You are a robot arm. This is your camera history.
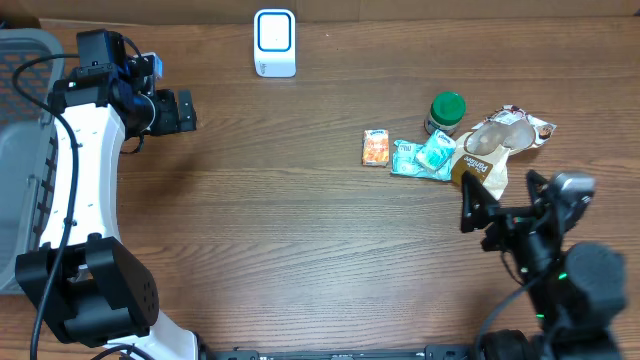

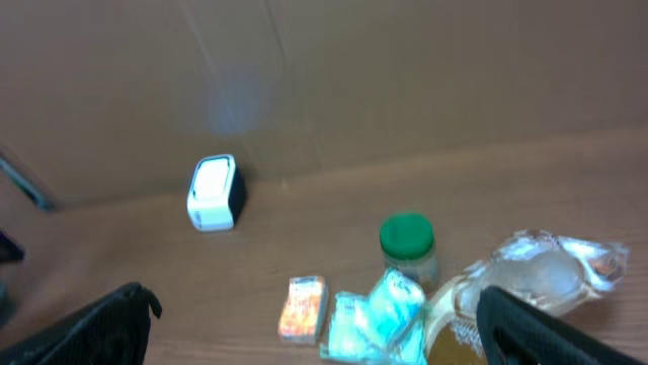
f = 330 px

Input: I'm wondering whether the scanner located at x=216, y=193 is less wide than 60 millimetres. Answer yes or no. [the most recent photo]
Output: No
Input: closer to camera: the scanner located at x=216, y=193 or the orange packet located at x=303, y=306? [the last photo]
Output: The orange packet
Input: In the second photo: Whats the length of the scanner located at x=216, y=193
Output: Roughly 157 millimetres
